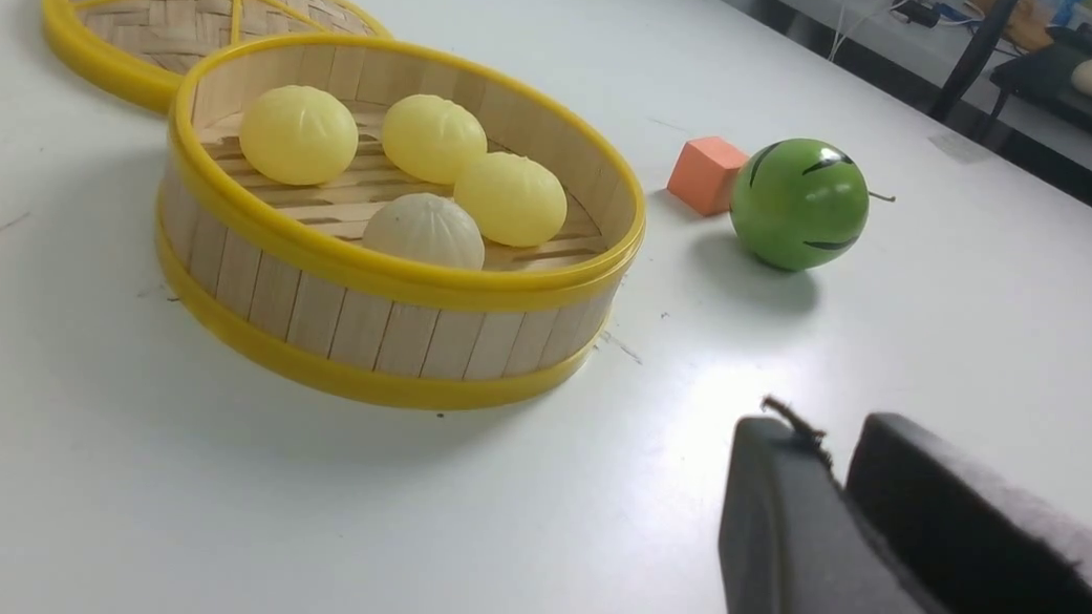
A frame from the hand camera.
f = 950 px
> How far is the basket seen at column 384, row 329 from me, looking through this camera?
I'd estimate 36.3 cm.
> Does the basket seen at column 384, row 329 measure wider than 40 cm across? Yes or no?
no
